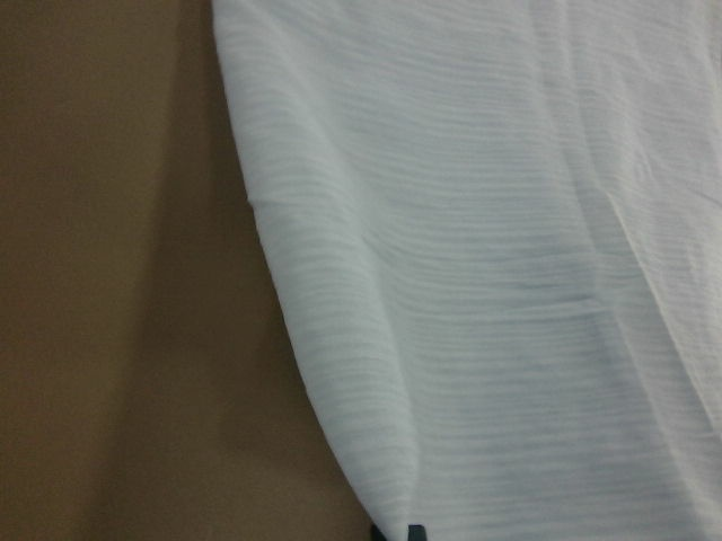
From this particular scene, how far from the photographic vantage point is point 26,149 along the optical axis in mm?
231

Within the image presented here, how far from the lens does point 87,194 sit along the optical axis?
0.238 meters

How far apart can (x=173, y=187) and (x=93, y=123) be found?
1.80 inches

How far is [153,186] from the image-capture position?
24.8 cm

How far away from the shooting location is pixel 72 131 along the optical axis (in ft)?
0.786

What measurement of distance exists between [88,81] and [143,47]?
31 millimetres

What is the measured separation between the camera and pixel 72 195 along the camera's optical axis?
9.31 inches

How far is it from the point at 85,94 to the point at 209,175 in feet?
0.217

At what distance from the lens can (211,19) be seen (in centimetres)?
26.5

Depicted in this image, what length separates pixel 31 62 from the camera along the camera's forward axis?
0.235 meters

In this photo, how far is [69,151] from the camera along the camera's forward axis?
0.238m

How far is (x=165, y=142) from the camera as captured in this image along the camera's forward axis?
9.93 inches

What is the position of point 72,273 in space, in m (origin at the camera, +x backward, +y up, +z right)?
(-0.231, 0.000, -0.127)

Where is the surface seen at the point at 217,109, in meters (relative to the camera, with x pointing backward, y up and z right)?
(-0.260, 0.081, -0.072)

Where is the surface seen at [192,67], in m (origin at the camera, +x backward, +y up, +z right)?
(-0.260, 0.103, -0.084)

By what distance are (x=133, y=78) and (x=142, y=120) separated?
0.021 m

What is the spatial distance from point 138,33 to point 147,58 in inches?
0.50
